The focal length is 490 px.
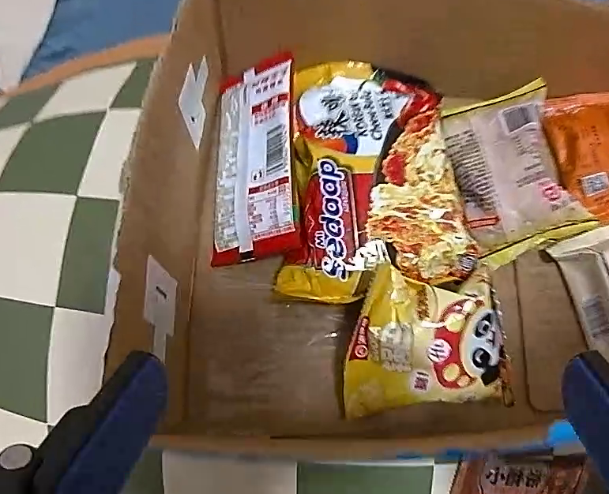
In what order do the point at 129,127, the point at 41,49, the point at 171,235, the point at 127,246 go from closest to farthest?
the point at 127,246, the point at 171,235, the point at 129,127, the point at 41,49

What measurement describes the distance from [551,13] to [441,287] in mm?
187

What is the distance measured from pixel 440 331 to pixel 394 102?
0.146 meters

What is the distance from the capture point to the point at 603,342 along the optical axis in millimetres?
246

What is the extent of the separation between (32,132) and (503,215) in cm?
34.2

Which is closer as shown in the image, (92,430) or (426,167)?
(92,430)

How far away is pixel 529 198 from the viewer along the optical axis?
0.839 ft

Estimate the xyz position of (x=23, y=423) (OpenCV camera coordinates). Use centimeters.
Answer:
(-18.2, 11.5, 25.9)

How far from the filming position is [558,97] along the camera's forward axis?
1.031 ft

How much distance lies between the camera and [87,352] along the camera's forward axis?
0.876 ft

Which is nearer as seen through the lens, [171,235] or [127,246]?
[127,246]

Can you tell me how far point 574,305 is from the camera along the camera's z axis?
269 mm

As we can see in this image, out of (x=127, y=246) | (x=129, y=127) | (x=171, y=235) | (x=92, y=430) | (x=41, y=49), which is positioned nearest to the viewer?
(x=92, y=430)

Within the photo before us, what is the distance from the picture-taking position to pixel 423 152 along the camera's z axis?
10.55 inches

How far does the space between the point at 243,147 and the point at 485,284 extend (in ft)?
0.531

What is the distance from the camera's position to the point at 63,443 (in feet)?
0.242

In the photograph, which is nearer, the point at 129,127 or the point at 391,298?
the point at 391,298

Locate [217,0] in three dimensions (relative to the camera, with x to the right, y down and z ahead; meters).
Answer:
(-0.054, -0.143, 0.256)

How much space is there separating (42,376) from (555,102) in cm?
40.1

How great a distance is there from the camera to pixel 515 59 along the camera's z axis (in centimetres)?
28.9

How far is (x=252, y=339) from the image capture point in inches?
10.44

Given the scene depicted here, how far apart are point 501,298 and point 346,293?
0.335 ft

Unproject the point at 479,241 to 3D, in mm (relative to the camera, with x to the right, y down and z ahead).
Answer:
(102, -2, 271)
